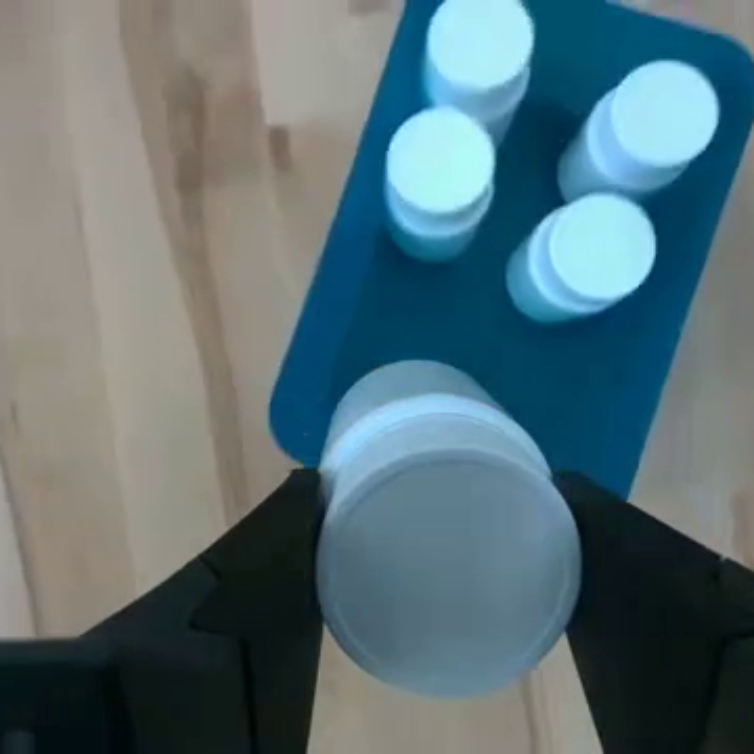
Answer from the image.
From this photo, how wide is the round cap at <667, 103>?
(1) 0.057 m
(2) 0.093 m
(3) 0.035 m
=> 3
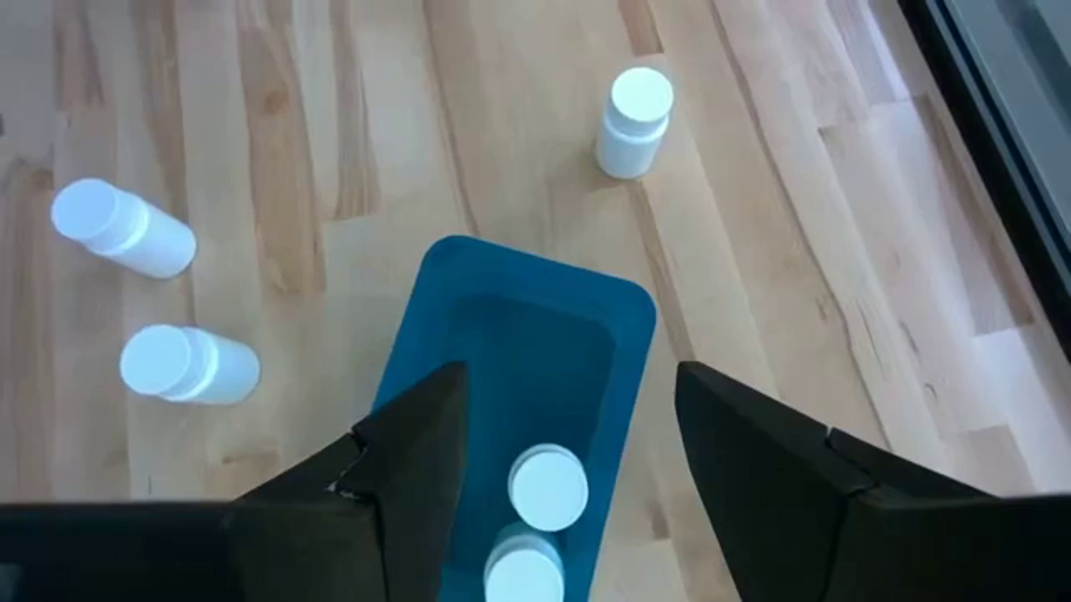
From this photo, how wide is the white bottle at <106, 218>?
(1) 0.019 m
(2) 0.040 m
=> 2
